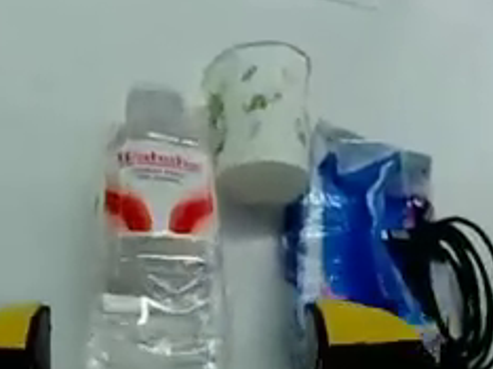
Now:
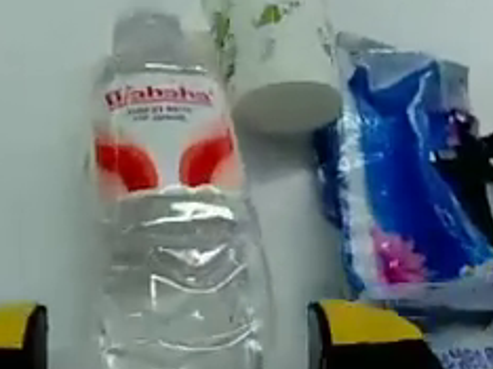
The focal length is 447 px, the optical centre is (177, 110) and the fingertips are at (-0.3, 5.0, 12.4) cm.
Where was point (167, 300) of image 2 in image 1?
[149, 320]
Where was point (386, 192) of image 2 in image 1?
[339, 261]
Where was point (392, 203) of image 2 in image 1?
[343, 270]
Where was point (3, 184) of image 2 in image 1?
[20, 211]
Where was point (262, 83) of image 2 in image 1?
[245, 159]
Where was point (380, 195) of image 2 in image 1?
[333, 262]
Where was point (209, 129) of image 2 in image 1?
[196, 192]
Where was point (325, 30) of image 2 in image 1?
[303, 120]
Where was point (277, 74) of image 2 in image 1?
[258, 153]
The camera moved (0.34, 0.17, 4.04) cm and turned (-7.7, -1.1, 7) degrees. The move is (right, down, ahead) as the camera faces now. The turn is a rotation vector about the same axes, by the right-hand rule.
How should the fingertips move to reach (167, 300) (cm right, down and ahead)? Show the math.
Match in image 1: (149, 320)
Lens distortion: too large to triangulate
Depth by eye ≈ 11.9 cm
Right of the camera ≈ -0.3 cm
Down from the camera ≈ 5.4 cm
From the fingertips = (right, down, depth) - fingertips = (-0.3, 5.4, 11.9) - (-0.3, 5.0, 12.4) = (0.0, 0.4, -0.5) cm
Between the fingers? yes
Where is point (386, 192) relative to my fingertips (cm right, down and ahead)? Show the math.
Match in image 1: (339, 261)
Lens distortion: large, but it has little effect on this depth
With the camera's turn undone = (339, 261) rotated by (7.7, 1.1, -7) degrees = (357, 177)
Parallax in x = 357 - 386 = -29 px
Pixels from centre = 357 - 177 = 180 px
Depth = (focal length × move right - pixels from centre × move ahead) / parallax = (447 × 0.34 - 180 × 4.04) / (-29) = (151.98 - 727.2) / (-29) = -575.22 / (-29) = 19.8 cm
Right of the camera ≈ 10.2 cm
Down from the camera ≈ 4.0 cm
From the fingertips = (right, down, depth) - fingertips = (10.2, 4.0, 19.8) - (-0.3, 5.0, 12.4) = (10.5, -1.0, 7.4) cm
Between the fingers? no
